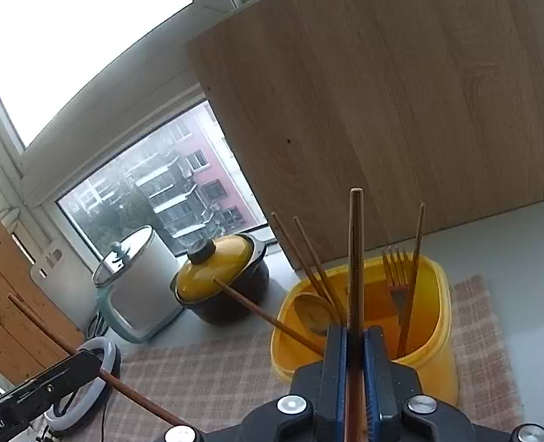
The point at (136, 387) lies at roughly fifty-six centimetres from the camera.
The front-to-back separation from the point at (444, 421) back to the point at (262, 64) is forty centimetres.
The nearer to the camera, of the point at (143, 209) and the point at (315, 339), is the point at (315, 339).
Measured from the camera, the point at (442, 51) is thirty-nine centimetres away.
Going straight from the point at (143, 209) to the point at (136, 387) covers forty centimetres.
